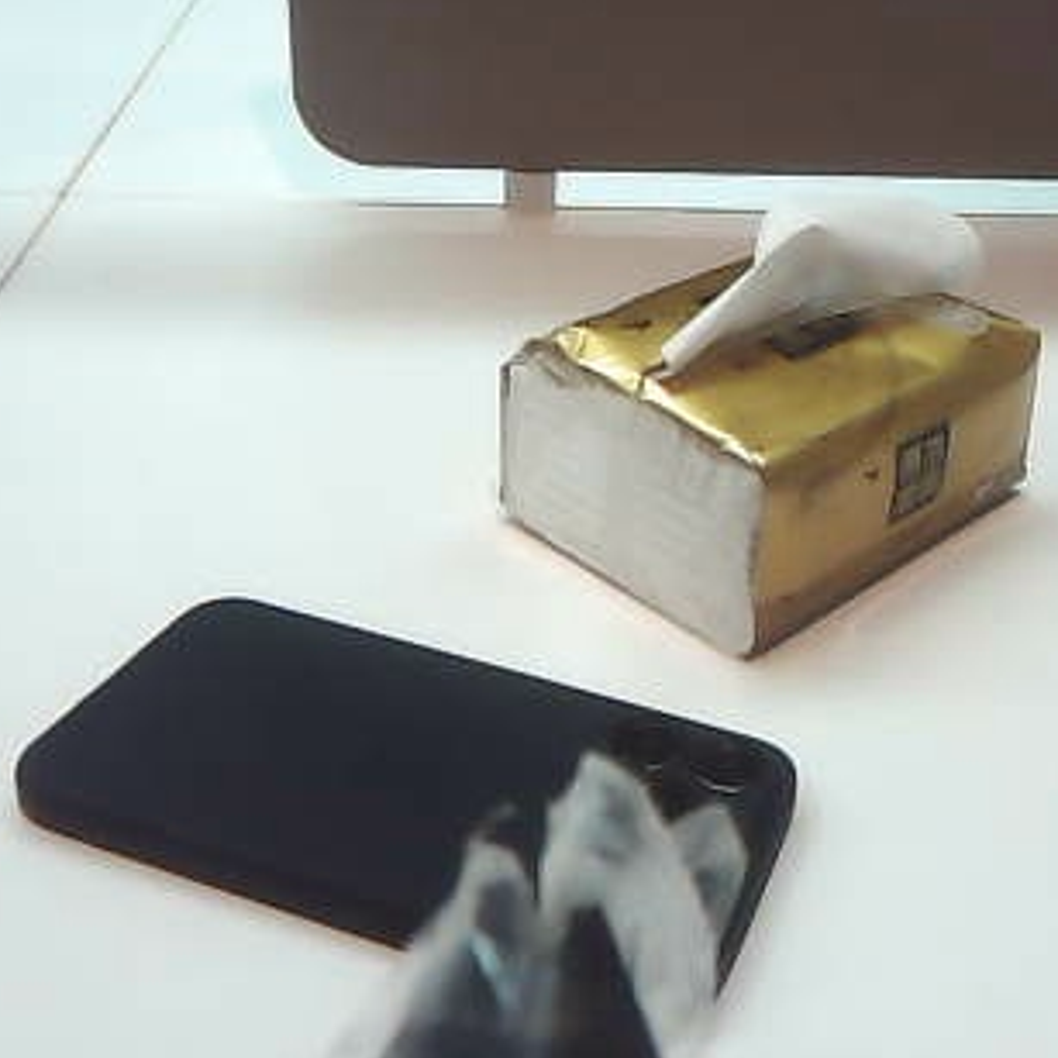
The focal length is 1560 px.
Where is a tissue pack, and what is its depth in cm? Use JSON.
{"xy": [742, 491], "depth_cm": 39.2}
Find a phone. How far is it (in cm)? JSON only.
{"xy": [304, 766], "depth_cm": 34.9}
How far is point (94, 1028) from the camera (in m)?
0.29
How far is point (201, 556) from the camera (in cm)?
44.0
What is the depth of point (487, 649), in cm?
40.9
